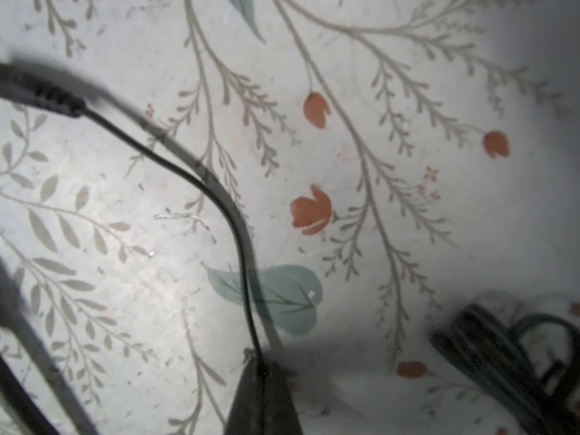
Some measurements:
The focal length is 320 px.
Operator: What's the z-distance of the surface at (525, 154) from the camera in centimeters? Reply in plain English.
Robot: 8.2 centimetres from the camera.
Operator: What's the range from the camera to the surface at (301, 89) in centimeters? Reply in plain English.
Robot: 7.8 centimetres from the camera.
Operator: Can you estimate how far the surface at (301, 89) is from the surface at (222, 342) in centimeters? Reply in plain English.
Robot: About 7.1 centimetres apart.
